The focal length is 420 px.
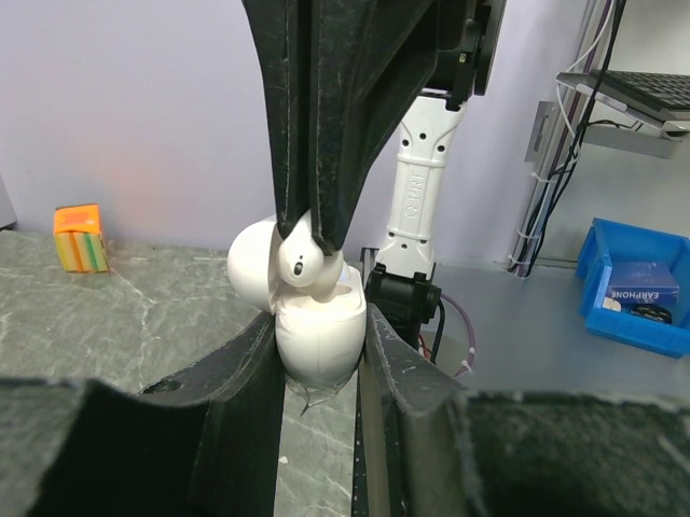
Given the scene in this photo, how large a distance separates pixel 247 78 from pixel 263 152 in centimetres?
12.4

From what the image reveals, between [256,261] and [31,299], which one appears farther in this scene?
[31,299]

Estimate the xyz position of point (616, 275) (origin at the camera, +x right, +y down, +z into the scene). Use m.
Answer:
(0.464, 0.024, 0.711)

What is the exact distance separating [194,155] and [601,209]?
0.75 m

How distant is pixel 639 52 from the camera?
25.44 inches

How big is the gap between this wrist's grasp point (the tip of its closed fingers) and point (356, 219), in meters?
0.68

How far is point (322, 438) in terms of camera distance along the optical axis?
462mm

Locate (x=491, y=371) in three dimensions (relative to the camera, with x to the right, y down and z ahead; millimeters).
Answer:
(199, 148, 567)

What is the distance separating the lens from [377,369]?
0.288ft

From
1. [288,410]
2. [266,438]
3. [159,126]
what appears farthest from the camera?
[159,126]

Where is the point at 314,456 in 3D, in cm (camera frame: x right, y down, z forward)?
(-3.1, 20.6, 44.3)

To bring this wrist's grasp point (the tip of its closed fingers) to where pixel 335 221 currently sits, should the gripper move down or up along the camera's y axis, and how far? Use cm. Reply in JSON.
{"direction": "up", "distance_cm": 2.8}

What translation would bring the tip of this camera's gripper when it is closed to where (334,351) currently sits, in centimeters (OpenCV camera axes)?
(0.4, 0.4, -4.7)

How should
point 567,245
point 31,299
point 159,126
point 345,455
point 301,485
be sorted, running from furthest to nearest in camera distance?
point 567,245 → point 159,126 → point 31,299 → point 345,455 → point 301,485

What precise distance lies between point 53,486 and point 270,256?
7.6cm

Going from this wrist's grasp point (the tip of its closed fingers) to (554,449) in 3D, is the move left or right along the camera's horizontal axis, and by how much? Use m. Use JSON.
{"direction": "right", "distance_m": 0.022}

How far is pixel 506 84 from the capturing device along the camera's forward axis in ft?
2.21

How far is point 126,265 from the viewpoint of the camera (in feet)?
2.41

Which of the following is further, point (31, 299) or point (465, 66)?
point (31, 299)

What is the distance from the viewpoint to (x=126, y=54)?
2.244 ft

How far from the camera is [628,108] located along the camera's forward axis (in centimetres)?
51.1

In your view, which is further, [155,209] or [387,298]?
[155,209]

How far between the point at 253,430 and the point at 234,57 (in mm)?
712

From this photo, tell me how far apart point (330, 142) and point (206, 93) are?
0.70 meters

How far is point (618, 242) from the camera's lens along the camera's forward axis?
0.76 metres

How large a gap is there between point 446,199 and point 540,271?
23.5cm

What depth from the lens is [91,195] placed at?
81.6 centimetres
